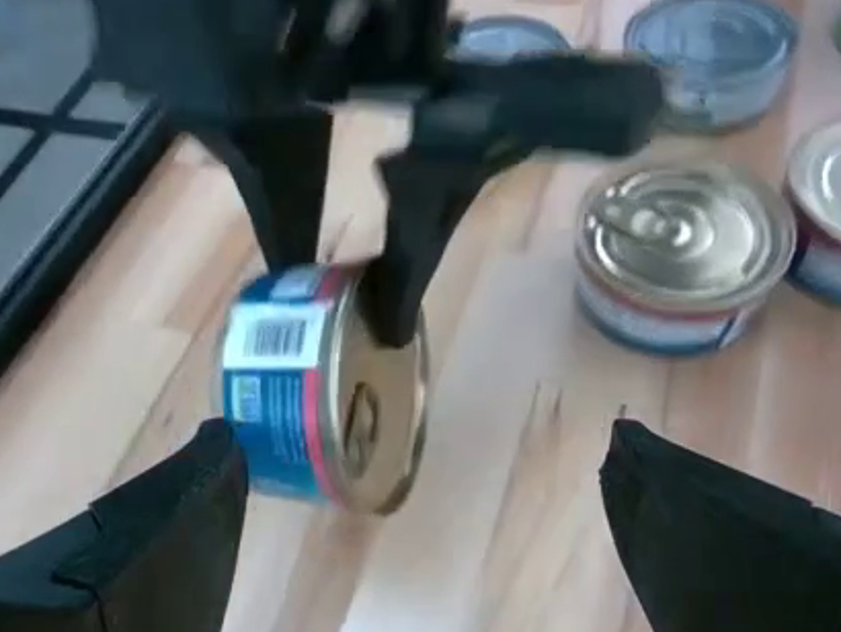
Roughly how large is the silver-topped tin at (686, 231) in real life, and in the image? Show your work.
Physical size ~ 8.7 cm
Opposite edges: (686, 161), (686, 353)
Apparent size = 353 - 161 = 192 px
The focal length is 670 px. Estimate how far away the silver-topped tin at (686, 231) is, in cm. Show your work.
Distance = focal length * physical size / apparent size = 670 * 8.7 / 192 = 30.4 cm
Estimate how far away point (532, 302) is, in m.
0.323
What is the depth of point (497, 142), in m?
0.164
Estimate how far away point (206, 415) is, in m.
0.322
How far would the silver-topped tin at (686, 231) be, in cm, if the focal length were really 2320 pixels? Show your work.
Distance = focal length * physical size / apparent size = 2320 * 8.7 / 192 = 105.1 cm
